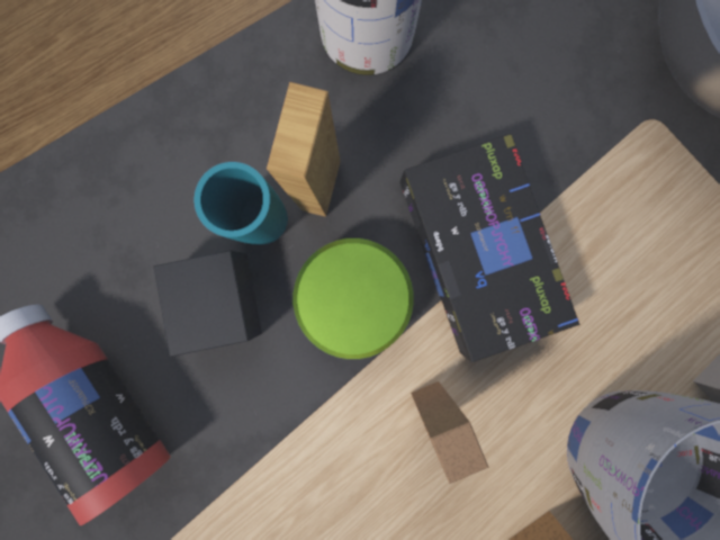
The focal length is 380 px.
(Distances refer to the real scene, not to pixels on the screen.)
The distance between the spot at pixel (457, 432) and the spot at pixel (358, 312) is 9.8 cm.
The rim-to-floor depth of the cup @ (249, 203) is 6.9 cm.
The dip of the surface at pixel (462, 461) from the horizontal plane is 0 degrees.
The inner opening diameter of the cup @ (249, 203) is 3.8 cm.
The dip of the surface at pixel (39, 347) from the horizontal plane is 50 degrees.
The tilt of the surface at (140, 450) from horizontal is 70 degrees.
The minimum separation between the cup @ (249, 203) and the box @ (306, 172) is 0.9 cm.
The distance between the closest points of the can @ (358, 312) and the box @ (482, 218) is 2.1 cm.
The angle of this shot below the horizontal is 88 degrees.
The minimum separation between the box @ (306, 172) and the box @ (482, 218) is 4.9 cm.
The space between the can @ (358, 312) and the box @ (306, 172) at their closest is 2.4 cm.
